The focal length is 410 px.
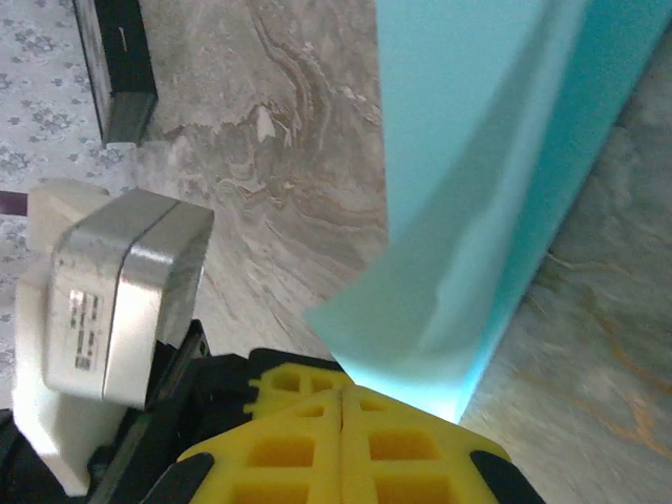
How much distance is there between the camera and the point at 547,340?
10.1cm

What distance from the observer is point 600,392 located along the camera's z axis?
0.303ft

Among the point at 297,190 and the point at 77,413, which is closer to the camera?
the point at 77,413

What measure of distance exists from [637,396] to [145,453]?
119mm

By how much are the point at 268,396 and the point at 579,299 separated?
0.305ft

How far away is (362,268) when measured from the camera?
0.534ft

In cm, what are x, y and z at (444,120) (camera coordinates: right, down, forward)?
(3.0, -3.7, 11.5)

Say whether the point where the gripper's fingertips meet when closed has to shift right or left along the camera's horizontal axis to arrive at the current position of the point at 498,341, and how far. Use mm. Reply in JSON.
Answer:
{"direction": "right", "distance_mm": 44}

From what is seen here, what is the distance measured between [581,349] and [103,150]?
29.04 inches

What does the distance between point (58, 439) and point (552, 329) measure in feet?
0.402

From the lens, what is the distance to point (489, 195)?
0.346 ft

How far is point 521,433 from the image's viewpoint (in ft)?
0.370

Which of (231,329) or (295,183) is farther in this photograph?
(231,329)

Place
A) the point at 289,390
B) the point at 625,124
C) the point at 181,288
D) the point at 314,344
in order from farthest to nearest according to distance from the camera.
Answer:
the point at 314,344 → the point at 289,390 → the point at 181,288 → the point at 625,124

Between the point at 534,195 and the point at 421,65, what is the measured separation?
51 mm

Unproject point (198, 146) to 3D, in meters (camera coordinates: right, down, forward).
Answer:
(-0.109, -0.083, 0.321)

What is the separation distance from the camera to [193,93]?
306 millimetres

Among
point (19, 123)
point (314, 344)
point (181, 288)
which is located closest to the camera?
point (181, 288)

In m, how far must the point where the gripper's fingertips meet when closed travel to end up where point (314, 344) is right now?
0.121

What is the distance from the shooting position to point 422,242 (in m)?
0.130

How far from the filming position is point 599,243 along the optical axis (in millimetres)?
87

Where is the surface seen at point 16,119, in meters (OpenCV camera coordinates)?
(-0.473, -0.196, 0.598)

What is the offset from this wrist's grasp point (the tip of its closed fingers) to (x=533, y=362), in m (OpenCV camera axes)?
(0.050, -0.007, 0.012)

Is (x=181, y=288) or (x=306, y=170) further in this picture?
(x=306, y=170)

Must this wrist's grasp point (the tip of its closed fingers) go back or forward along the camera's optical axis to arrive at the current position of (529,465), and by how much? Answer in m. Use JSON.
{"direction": "forward", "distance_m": 0.019}

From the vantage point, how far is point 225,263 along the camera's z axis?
1.047ft

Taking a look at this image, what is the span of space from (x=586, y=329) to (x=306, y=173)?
0.129 meters
